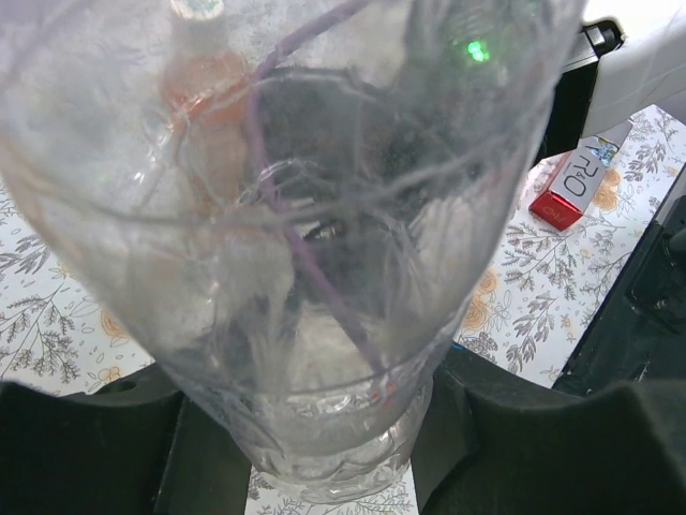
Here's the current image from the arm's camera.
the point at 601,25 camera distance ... 0.15 m
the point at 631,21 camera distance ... 0.15 m
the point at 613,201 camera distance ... 0.52 m
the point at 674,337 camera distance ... 0.45 m
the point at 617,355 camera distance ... 0.44 m
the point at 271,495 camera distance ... 0.33 m
